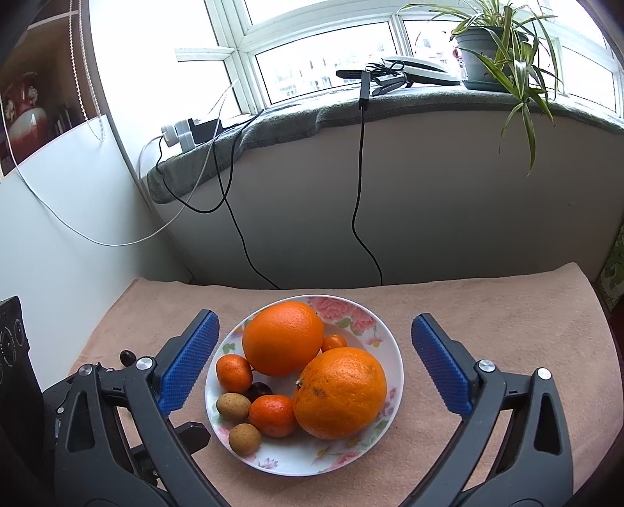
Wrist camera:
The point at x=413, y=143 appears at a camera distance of 28.6 centimeters.
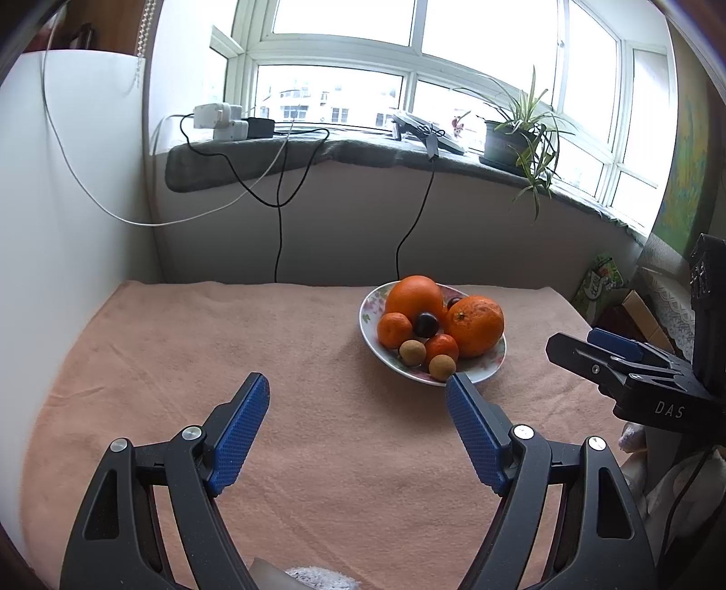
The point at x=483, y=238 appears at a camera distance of 56.3 centimeters.
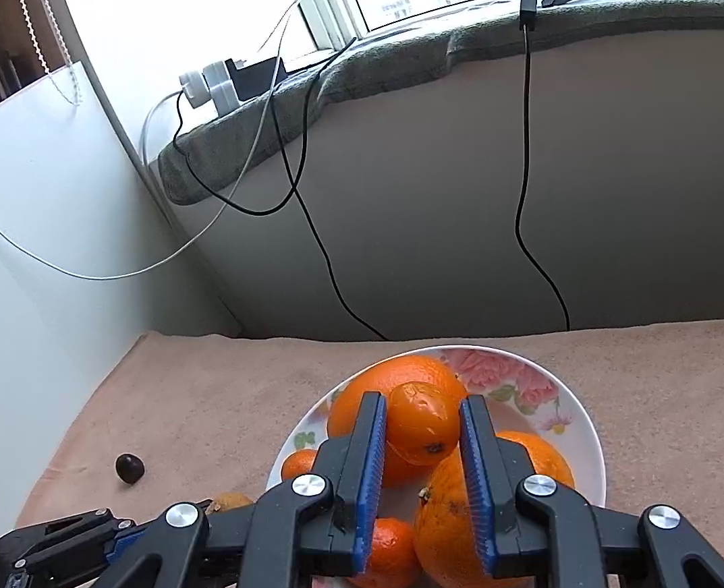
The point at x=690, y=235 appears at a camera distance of 28.7 centimeters.
